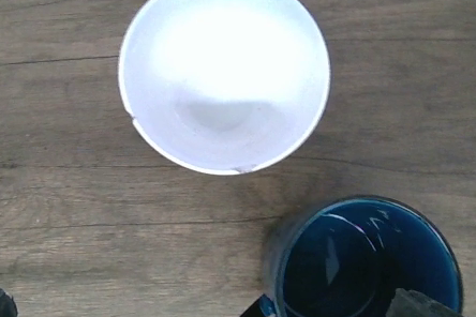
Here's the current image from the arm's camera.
Question: Range to the dark blue mug at column 341, row 257?
A. 274mm B. 178mm C. 115mm
Answer: A

Question: Does the dark blue mug at column 341, row 257 sit on the left-hand side of the gripper in this picture?
A. No B. Yes
Answer: A

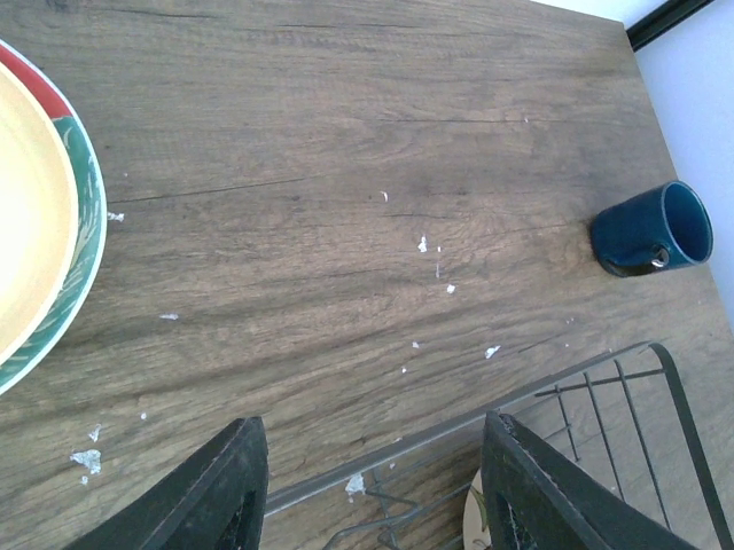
Question: Range to the orange-yellow plate at column 39, row 211?
A. 226mm B. 492mm
Answer: A

Question: Does the orange-yellow plate at column 39, row 211 sit on the left-hand side of the gripper in this picture?
A. No B. Yes
Answer: B

